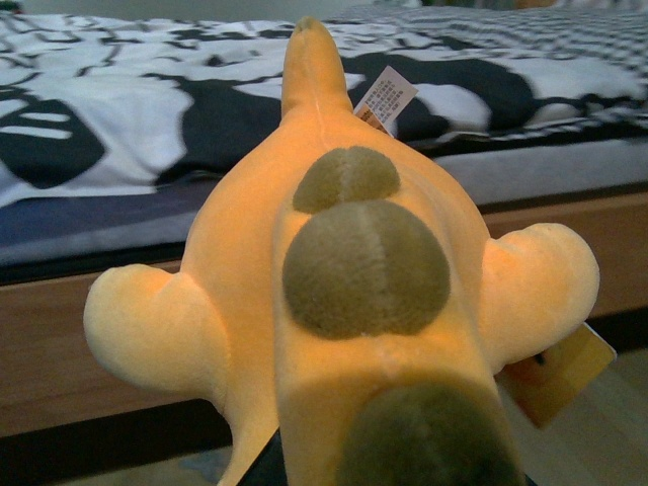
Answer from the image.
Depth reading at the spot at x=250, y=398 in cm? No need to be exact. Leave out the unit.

11

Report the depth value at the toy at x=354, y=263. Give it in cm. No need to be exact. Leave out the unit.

6

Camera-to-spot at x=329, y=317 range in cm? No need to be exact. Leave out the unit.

6

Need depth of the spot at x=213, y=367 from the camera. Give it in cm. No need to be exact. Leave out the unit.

12

